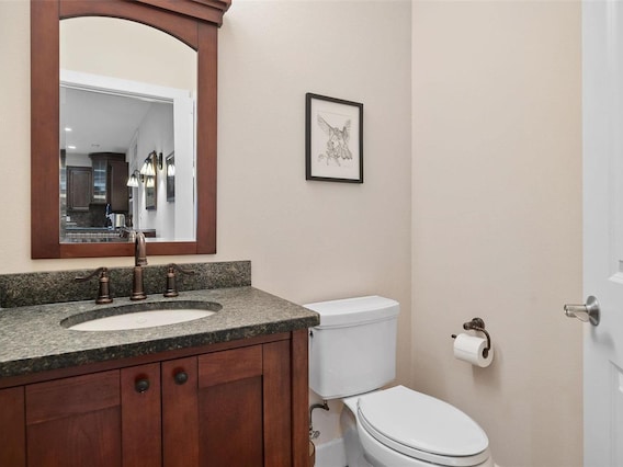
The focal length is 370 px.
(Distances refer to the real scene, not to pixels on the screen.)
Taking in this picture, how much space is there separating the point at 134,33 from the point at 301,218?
0.98 meters

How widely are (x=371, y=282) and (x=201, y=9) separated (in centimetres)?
144

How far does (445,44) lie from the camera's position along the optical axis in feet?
6.12

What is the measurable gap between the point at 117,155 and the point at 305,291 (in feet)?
3.17

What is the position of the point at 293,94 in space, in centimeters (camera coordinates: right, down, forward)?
(-8, -64, 172)

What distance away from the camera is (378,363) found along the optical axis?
1679mm

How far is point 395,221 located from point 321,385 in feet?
3.06

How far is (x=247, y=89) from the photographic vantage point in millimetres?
1606

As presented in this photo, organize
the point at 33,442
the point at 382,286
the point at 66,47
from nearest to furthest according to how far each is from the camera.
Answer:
the point at 33,442 → the point at 66,47 → the point at 382,286

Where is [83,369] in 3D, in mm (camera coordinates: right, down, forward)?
(-504, 303, 832)

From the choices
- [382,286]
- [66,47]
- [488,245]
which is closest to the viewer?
[66,47]

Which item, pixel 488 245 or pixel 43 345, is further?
pixel 488 245

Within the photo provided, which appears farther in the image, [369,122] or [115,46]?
[369,122]

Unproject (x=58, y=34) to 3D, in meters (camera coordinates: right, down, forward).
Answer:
(-0.86, -0.68, 1.28)

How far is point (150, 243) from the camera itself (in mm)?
1444

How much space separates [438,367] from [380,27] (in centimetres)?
180

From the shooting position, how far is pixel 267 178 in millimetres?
1657

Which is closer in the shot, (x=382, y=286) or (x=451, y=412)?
(x=451, y=412)

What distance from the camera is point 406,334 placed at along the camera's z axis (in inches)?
81.8

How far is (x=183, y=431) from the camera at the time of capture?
3.04 ft

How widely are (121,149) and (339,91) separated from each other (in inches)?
40.7

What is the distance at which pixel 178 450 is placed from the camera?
919mm

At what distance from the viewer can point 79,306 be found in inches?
48.2
